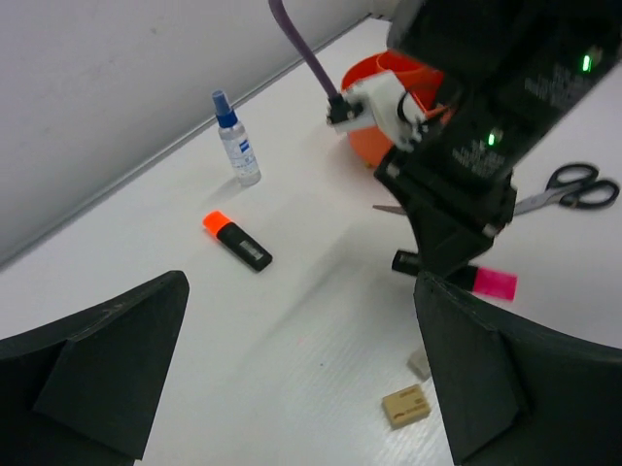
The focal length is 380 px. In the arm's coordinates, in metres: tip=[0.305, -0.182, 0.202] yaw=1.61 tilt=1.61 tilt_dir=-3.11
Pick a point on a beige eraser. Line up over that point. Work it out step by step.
Beige eraser: at (406, 407)
Going straight down, the gripper lands at: (349, 426)
Error right in the picture ~ 0.045 m
Error up in the picture ~ 0.009 m
Picture right, in the arm's axes = (cos(yaw), sin(yaw)) = (cos(1.61), sin(1.61)) = (-0.039, 0.999)
Picture up, in the arm's axes = (-sin(yaw), cos(yaw)) = (-0.999, -0.039)
Move = error right * picture right + error up * picture up = 0.045 * (-0.039, 0.999) + 0.009 * (-0.999, -0.039) = (-0.011, 0.045) m
New position = tip + move = (0.305, -0.182) + (-0.011, 0.045) = (0.294, -0.137) m
Distance to move = sqrt((-0.011)**2 + 0.045**2) = 0.046 m
Lined up to begin with (within 0.02 m)? 0.046 >= 0.02, so no
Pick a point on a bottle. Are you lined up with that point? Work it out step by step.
Bottle: at (231, 131)
Going straight down, the gripper lands at: (349, 426)
Error right in the picture ~ -0.110 m
Error up in the picture ~ 0.298 m
Picture right, in the arm's axes = (cos(yaw), sin(yaw)) = (cos(1.61), sin(1.61)) = (-0.039, 0.999)
Picture up, in the arm's axes = (-sin(yaw), cos(yaw)) = (-0.999, -0.039)
Move = error right * picture right + error up * picture up = -0.110 * (-0.039, 0.999) + 0.298 * (-0.999, -0.039) = (-0.293, -0.122) m
New position = tip + move = (0.305, -0.182) + (-0.293, -0.122) = (0.012, -0.304) m
Distance to move = sqrt((-0.293)**2 + (-0.122)**2) = 0.317 m
Lined up (within 0.02 m)? 0.317 >= 0.02, so no
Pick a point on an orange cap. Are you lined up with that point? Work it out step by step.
Orange cap: at (215, 220)
Going straight down, the gripper lands at: (349, 426)
Error right in the picture ~ -0.143 m
Error up in the picture ~ 0.225 m
Picture right, in the arm's axes = (cos(yaw), sin(yaw)) = (cos(1.61), sin(1.61)) = (-0.039, 0.999)
Picture up, in the arm's axes = (-sin(yaw), cos(yaw)) = (-0.999, -0.039)
Move = error right * picture right + error up * picture up = -0.143 * (-0.039, 0.999) + 0.225 * (-0.999, -0.039) = (-0.219, -0.152) m
New position = tip + move = (0.305, -0.182) + (-0.219, -0.152) = (0.086, -0.334) m
Distance to move = sqrt((-0.219)**2 + (-0.152)**2) = 0.267 m
Lined up (within 0.02 m)? 0.267 >= 0.02, so no
